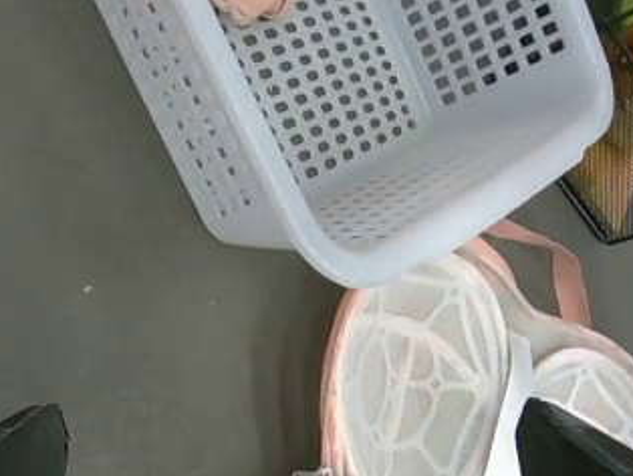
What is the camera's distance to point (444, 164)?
42.8 cm

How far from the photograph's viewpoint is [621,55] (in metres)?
0.512

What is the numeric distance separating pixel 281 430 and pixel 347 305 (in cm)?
7.2

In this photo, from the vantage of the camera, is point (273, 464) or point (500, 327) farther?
point (500, 327)

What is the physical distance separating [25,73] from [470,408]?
29.9cm

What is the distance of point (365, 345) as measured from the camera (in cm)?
41.4

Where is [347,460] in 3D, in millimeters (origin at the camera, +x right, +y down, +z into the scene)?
(15, 106, 368)

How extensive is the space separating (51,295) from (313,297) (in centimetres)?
14.4

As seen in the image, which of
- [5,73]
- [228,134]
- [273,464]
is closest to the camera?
[228,134]

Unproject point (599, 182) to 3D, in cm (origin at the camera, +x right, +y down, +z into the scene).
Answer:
(20.3, -3.9, 58.2)

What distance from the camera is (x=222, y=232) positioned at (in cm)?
37.0

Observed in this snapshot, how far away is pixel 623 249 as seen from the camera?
63.6 centimetres

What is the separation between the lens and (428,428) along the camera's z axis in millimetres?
446

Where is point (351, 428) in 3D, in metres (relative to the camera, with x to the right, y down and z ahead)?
(0.017, 0.094, 0.384)

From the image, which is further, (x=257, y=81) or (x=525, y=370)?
(x=525, y=370)

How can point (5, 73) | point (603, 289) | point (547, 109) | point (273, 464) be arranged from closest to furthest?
point (5, 73)
point (273, 464)
point (547, 109)
point (603, 289)

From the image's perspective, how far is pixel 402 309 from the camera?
0.433m

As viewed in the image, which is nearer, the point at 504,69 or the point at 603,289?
the point at 504,69

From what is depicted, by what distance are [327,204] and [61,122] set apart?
13.9 cm

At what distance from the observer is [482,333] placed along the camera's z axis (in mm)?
463

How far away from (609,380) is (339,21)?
0.292 meters

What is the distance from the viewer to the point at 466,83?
491 mm

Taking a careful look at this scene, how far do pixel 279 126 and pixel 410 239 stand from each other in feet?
0.435
